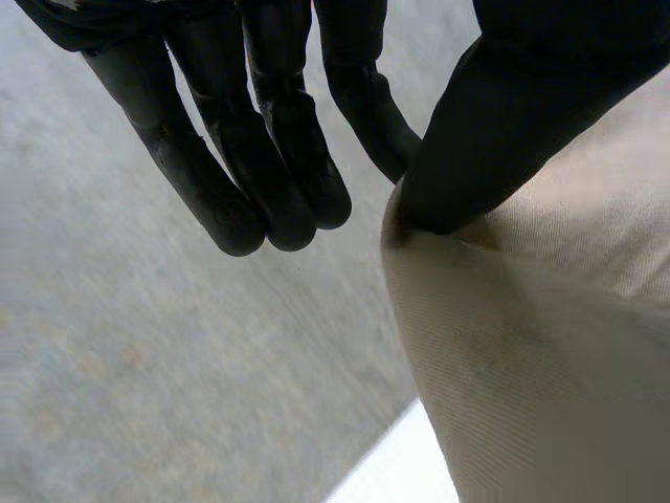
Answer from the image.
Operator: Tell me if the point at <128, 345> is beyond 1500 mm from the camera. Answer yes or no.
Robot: No.
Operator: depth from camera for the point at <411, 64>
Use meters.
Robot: About 0.901 m.
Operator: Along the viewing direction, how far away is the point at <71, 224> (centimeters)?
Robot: About 63.9 cm.
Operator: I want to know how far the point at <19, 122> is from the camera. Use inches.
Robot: About 24.6 in.
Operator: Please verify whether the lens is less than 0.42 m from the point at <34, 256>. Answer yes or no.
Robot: No.
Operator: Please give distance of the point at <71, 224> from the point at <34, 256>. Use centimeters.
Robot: About 6.9 cm.
